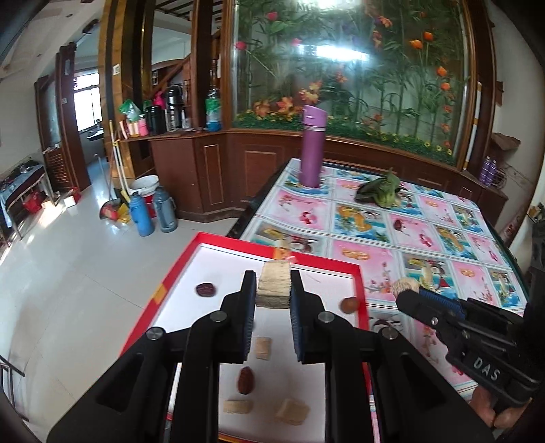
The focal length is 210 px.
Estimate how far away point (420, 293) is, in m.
0.128
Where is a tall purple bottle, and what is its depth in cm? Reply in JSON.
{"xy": [315, 117], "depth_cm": 45.9}
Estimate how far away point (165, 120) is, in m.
1.343
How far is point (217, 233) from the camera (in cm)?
155.8
